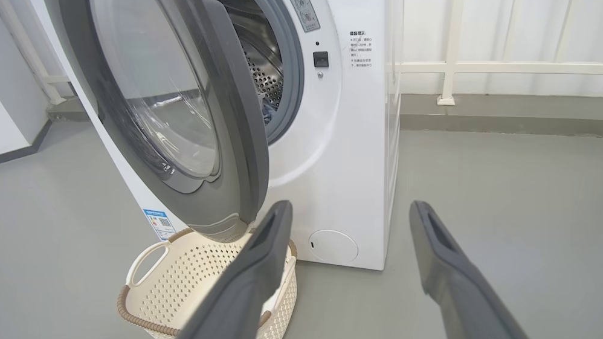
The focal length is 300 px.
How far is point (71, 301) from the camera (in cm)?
62.2
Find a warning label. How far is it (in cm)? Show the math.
Pixel: (359, 38)
Endpoints: (360, 31), (360, 67)
Size in pixels = 67 - 31 = 36 px
Physical size ~ 4.4 cm
Distance = focal length * physical size / size in pixels = 300 * 4.4 / 36 = 36.7 cm
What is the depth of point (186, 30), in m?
0.214
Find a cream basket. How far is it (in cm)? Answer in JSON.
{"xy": [158, 301], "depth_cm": 53.8}
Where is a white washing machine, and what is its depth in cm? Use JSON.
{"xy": [228, 43], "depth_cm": 22.4}
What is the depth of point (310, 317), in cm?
54.8
